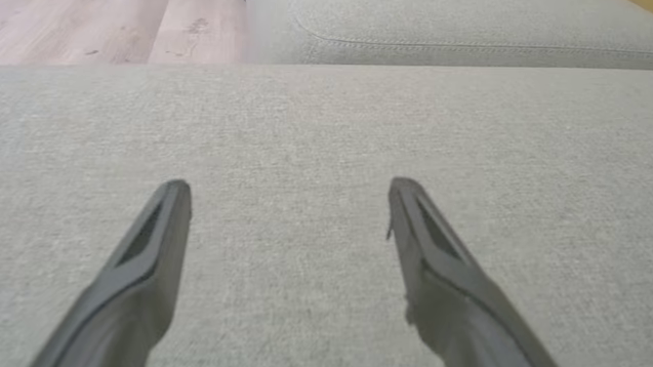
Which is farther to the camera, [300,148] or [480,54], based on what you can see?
[480,54]

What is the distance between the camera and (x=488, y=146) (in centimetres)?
28.0

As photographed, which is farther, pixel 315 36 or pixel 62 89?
pixel 315 36

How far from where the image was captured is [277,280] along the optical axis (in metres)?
0.189

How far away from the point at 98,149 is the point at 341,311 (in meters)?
0.153

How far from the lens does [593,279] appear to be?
20.6 centimetres

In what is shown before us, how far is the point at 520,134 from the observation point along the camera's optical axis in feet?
0.971

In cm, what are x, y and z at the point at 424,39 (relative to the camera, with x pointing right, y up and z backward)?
(11.0, 16.3, -56.6)

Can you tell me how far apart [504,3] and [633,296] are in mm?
522

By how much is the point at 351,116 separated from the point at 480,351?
0.236 meters

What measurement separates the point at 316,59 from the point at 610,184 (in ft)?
1.206

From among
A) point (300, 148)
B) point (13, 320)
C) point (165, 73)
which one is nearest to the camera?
point (13, 320)

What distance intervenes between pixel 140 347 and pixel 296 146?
19.4 cm

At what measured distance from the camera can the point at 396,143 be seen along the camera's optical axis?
276mm

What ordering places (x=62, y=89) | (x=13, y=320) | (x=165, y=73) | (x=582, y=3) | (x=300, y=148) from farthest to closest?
(x=582, y=3)
(x=165, y=73)
(x=62, y=89)
(x=300, y=148)
(x=13, y=320)

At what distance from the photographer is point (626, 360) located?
178 millimetres

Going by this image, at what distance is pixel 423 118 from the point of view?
30.4cm

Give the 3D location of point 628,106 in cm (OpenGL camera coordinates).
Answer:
(20.4, 5.3, -34.8)

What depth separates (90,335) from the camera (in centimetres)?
6.8

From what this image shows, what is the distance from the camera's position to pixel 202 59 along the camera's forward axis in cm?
126.7

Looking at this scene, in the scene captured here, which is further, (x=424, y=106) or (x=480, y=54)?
(x=480, y=54)

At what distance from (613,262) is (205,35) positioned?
4.448 feet

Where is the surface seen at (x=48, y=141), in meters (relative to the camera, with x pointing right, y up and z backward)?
(-0.145, 0.022, -0.250)
